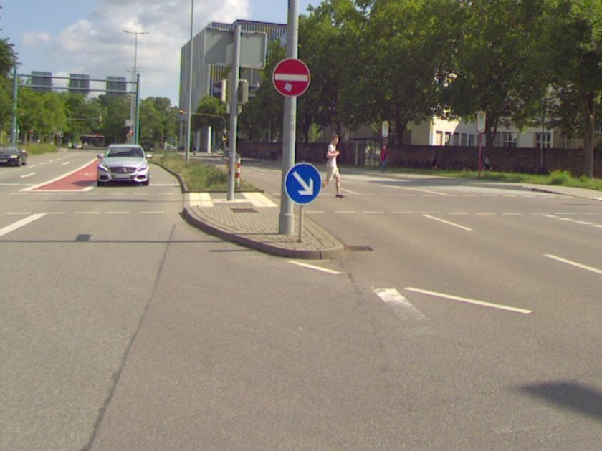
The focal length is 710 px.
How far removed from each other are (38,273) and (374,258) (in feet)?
13.9

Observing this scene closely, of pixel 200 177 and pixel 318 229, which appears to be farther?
pixel 200 177

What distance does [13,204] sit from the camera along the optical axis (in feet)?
57.2

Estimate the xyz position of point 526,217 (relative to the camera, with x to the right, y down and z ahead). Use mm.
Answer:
(5070, -196, 15967)

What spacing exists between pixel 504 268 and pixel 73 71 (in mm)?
61617

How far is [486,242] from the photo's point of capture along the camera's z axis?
11394 mm

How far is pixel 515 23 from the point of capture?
56.6m

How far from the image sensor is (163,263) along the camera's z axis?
9074 millimetres

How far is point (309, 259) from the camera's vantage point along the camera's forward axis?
31.4 feet

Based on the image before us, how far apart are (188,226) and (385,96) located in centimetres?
5378

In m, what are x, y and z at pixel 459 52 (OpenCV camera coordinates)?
(14.32, -14.96, 62.66)

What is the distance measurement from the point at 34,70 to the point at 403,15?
33887mm

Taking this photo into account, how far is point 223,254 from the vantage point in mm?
9776

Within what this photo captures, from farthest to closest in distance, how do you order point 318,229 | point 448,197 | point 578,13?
point 578,13, point 448,197, point 318,229

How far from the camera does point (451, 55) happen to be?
206ft

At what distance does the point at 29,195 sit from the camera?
2005cm

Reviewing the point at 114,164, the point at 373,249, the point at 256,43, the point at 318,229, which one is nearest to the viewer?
the point at 373,249

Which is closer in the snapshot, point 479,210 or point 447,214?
point 447,214

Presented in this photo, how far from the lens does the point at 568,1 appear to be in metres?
34.1

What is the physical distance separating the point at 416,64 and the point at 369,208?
143 ft

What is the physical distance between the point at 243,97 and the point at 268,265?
10732 millimetres

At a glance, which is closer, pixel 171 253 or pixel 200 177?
pixel 171 253

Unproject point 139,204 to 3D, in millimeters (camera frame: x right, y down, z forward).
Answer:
(-3991, -520, 17655)
